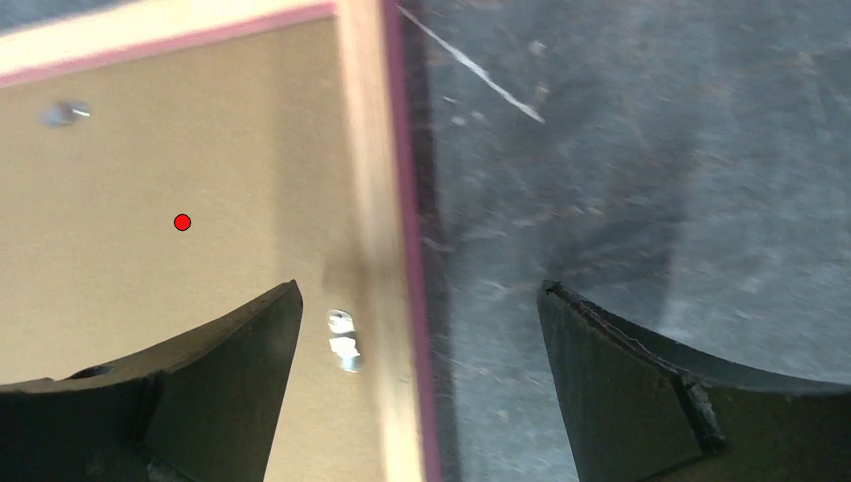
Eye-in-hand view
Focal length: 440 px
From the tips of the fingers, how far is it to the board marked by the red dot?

11.7 centimetres

